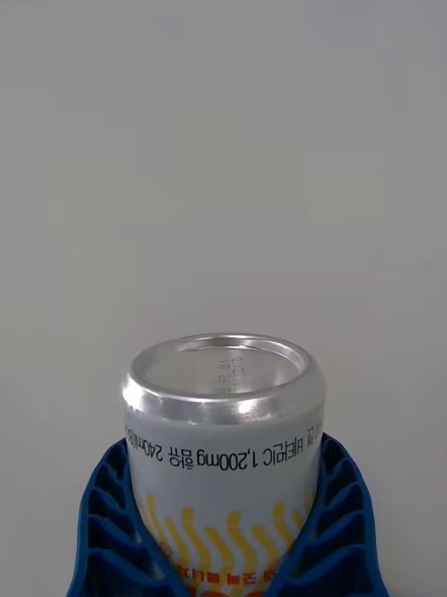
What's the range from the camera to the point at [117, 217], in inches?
It's 11.9 inches away.
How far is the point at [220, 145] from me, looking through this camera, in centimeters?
Maybe 26.9 centimeters.
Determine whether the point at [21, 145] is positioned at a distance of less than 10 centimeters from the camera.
no
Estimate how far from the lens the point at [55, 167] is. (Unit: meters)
The point at [55, 167] sits about 0.325 meters away.
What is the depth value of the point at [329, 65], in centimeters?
The camera is 23.9 centimeters from the point at [329, 65].
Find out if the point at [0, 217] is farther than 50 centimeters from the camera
no
